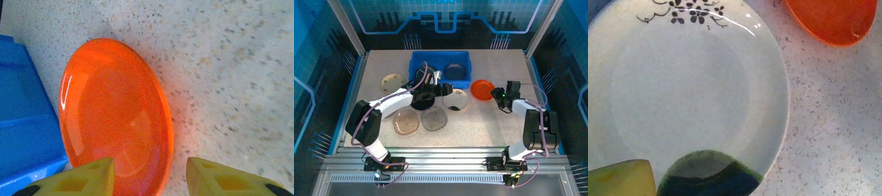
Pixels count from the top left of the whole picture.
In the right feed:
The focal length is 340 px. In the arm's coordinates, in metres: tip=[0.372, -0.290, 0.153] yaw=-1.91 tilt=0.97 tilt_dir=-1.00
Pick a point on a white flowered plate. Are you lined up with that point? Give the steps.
White flowered plate: pixel (676, 95)
Where the gripper would land if it went straight down: (618, 157)
Offset right in the picture ≈ 0.033 m
Offset up in the picture ≈ 0.038 m
Picture right, in the arm's axes = (cos(yaw), sin(yaw)) = (cos(-1.91), sin(-1.91)) = (-0.333, -0.943)
Picture up, in the arm's axes = (-sin(yaw), cos(yaw)) = (0.943, -0.333)
Move = offset right × picture right + offset up × picture up = 0.033 × (-0.333, -0.943) + 0.038 × (0.943, -0.333) = (0.025, -0.044) m
Goal = tip + move = (0.372, -0.290) + (0.025, -0.044) = (0.397, -0.334) m
Length of the move = √(0.025² + (-0.044)²) = 0.051 m
Lined up (within 0.02 m)? 0.051 ≥ 0.02, so no
